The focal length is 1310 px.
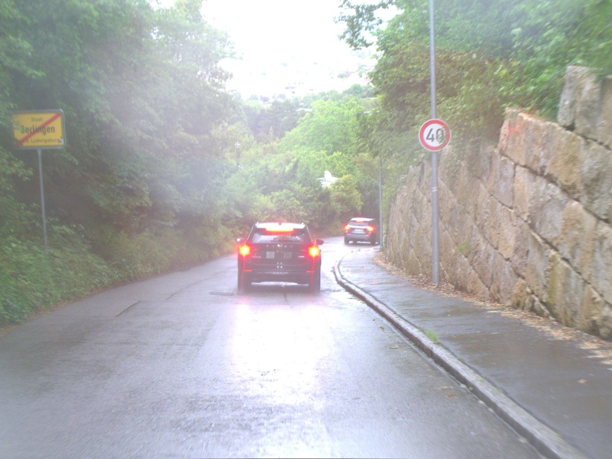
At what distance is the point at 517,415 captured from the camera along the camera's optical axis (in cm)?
927

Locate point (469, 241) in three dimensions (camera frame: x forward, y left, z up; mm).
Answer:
(23883, -2976, -225)

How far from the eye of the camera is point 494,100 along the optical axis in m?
21.0

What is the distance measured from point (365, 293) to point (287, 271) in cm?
166

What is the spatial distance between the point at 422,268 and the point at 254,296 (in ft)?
25.3

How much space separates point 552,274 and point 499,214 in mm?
4278

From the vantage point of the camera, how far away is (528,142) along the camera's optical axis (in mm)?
18546

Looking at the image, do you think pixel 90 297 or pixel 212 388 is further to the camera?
pixel 90 297

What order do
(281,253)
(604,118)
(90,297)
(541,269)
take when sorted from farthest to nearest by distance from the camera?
(281,253) > (90,297) > (541,269) > (604,118)

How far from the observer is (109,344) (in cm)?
1469

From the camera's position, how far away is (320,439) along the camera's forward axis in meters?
8.75

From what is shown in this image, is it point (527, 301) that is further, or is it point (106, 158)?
point (106, 158)

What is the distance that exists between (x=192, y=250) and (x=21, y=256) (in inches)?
980

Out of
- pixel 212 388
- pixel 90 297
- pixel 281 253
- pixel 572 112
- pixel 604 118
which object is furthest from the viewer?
pixel 281 253

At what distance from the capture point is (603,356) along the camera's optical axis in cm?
1178

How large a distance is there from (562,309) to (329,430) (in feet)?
23.7

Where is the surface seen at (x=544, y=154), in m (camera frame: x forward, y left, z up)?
(17.27, -3.14, 0.98)

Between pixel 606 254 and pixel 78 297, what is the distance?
35.5ft

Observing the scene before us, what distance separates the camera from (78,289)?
73.3 feet

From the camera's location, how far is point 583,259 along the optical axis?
14651 millimetres

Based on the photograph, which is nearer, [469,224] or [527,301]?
[527,301]

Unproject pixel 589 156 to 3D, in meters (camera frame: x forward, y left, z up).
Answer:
(14.70, -3.17, 0.81)

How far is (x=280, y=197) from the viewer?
7703cm
